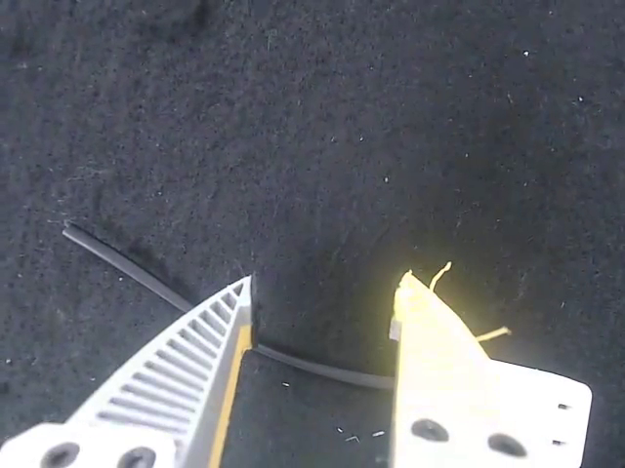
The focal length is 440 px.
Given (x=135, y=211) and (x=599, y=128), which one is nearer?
(x=135, y=211)

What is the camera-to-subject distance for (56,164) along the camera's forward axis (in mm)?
152

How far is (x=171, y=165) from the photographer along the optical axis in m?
0.156

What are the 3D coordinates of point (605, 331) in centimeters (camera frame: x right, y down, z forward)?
(11.8, 4.0, 17.2)

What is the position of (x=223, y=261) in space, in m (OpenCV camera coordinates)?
(-0.027, 0.012, 0.156)

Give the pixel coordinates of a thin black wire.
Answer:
(118,259)

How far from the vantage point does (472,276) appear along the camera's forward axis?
0.547ft

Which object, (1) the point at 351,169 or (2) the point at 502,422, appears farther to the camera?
(1) the point at 351,169

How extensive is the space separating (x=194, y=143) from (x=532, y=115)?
130mm

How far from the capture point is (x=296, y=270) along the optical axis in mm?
158

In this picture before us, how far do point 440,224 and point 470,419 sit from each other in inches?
3.89

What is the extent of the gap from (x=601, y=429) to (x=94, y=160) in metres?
0.211

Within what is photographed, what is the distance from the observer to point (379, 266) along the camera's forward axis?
6.39 inches

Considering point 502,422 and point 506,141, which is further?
point 506,141

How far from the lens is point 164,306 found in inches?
5.98

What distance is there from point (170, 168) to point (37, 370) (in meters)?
0.080

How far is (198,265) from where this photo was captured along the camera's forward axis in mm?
154

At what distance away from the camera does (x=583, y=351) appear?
170mm
